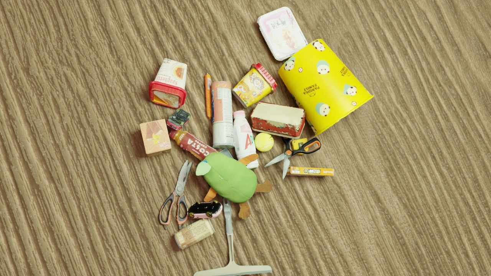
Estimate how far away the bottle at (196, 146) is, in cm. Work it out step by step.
Endpoints: (170, 130), (208, 154)
Real size: about 14.2 cm
Size in pixels = sqrt((208 - 170)^2 + (154 - 130)^2) = 45 px
Focal length: about 350 px
Depth = focal length * real size / size in pixels = 350 * 14.2 / 45 = 110.4 cm
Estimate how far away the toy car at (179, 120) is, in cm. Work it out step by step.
Endpoints: (184, 110), (172, 128)
Real size: about 6.9 cm
Size in pixels = sqrt((184 - 172)^2 + (128 - 110)^2) = 22 px
Depth = focal length * real size / size in pixels = 350 * 6.9 / 22 = 109.8 cm
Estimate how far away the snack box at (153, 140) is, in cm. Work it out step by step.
Endpoints: (152, 121), (159, 154)
Real size: about 10.6 cm
Size in pixels = sqrt((159 - 152)^2 + (154 - 121)^2) = 34 px
Depth = focal length * real size / size in pixels = 350 * 10.6 / 34 = 109.1 cm
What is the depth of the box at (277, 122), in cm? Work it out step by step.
Endpoints: (250, 115), (304, 124)
Real size: about 17.9 cm
Size in pixels = sqrt((304 - 250)^2 + (124 - 115)^2) = 55 px
Depth = focal length * real size / size in pixels = 350 * 17.9 / 55 = 113.9 cm
